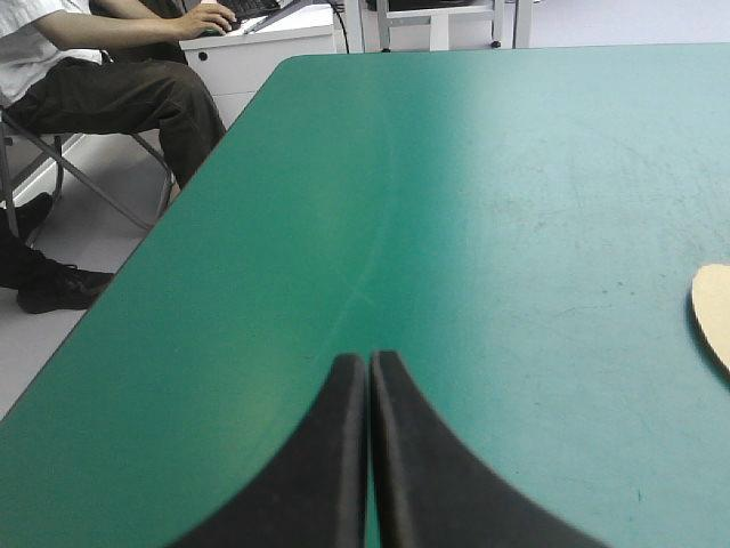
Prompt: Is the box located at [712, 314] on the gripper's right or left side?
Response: right

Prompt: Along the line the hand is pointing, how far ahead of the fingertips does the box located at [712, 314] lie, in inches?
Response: 8.1 in

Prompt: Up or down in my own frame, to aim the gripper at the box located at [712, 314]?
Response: down

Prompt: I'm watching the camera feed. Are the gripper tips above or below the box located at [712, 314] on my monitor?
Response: below

